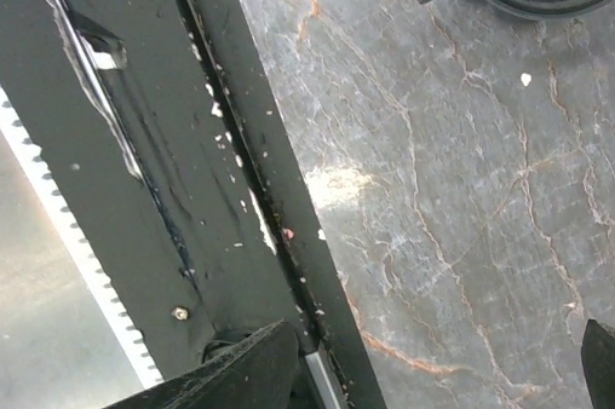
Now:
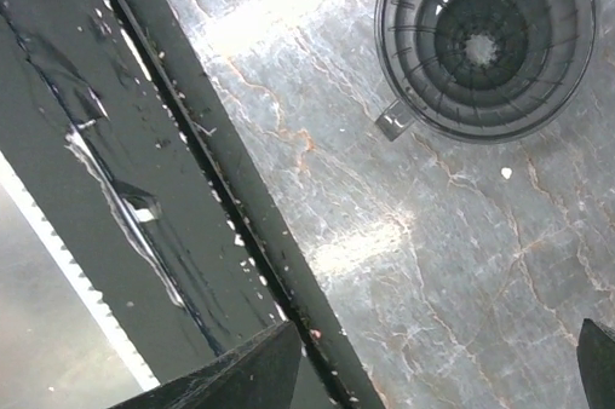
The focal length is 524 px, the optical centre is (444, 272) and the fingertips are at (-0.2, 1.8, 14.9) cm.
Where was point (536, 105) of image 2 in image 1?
out of view
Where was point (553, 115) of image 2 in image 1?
[606, 0]
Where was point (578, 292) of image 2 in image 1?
[576, 222]
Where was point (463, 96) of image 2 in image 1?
out of view
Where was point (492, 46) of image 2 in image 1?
out of view
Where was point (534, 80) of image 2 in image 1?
out of view
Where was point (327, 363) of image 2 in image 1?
[296, 268]
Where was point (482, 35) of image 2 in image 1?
out of view
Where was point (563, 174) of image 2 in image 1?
[584, 91]
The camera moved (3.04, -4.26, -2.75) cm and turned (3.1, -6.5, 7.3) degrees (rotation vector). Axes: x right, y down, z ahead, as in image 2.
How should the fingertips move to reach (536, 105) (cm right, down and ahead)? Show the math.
Same point in image 1: out of view, so can't triangulate
Depth ≈ 26.4 cm
Right of the camera = (x - centre x) · depth / focal length = (536 - 444) · 26.4 / 524 = 4.6 cm
Down from the camera = (y - centre y) · depth / focal length = (105 - 272) · 26.4 / 524 = -8.4 cm
Offset = (right, down, depth) - fingertips = (4.6, -8.4, 26.4) - (-0.2, 1.8, 14.9) = (4.8, -10.2, 11.5) cm
Between the fingers? no
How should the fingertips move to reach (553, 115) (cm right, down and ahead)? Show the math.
Same point in image 1: (606, 0)
Lens distortion: small
Corrected for the turn = (606, 0) rotated by (-3.1, 6.5, -7.3) degrees = (633, 3)
Shift in y = 3 - 115 = -112 px
Pixels from centre = 3 - 272 = -269 px
Depth = (focal length · move down - pixels from centre · move ahead) / shift = (524 · (-4.26) - (-269) · (-2.75)) / (-112) = (-2232.24 - 739.75) / (-112) = -2971.99 / (-112) = 26.5 cm
Right of the camera = (x - centre x) · depth / focal length = (553 - 444) · 26.5 / 524 = 5.5 cm
Down from the camera = (y - centre y) · depth / focal length = (115 - 272) · 26.5 / 524 = -7.9 cm
Offset = (right, down, depth) - fingertips = (5.5, -7.9, 26.5) - (-0.2, 1.8, 14.9) = (5.7, -9.7, 11.6) cm
Between the fingers? no
